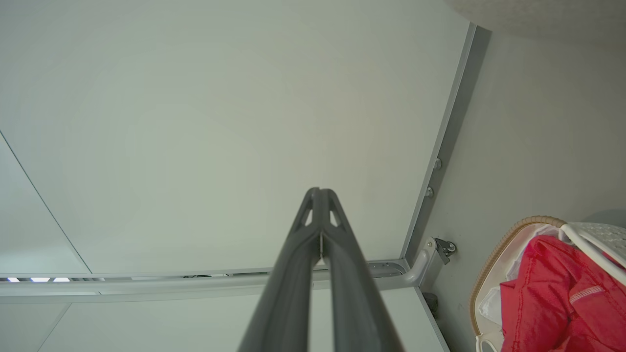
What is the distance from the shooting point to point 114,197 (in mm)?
660

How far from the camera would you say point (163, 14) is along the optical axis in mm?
472

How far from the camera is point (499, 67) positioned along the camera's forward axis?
549mm

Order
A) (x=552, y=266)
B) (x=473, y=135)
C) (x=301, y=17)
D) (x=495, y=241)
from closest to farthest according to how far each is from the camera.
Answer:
(x=552, y=266) → (x=301, y=17) → (x=495, y=241) → (x=473, y=135)

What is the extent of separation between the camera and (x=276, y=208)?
750 mm

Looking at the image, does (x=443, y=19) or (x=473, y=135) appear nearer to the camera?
(x=443, y=19)

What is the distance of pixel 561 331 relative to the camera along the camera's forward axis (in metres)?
0.267

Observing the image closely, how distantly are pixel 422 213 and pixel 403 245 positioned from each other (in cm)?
14.1

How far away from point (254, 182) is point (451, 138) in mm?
609

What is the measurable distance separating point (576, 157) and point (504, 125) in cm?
17.2

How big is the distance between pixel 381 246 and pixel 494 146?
0.497 metres

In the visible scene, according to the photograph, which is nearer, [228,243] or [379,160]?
[379,160]

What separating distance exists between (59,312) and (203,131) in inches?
26.34

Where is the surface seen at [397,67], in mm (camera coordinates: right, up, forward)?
(204, 261, 574)

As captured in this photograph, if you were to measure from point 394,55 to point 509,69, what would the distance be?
0.835ft

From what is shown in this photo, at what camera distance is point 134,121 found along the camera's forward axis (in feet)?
1.870

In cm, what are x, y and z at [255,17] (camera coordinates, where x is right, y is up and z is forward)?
(-12.3, 33.7, 50.3)

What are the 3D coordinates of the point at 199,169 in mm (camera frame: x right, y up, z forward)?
(-309, 16, 653)

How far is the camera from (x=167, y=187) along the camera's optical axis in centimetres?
66.7

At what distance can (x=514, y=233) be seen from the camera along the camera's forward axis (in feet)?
1.209

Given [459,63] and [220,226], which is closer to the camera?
[459,63]

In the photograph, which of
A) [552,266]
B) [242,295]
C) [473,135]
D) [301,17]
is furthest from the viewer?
[242,295]

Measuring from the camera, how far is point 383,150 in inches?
27.05
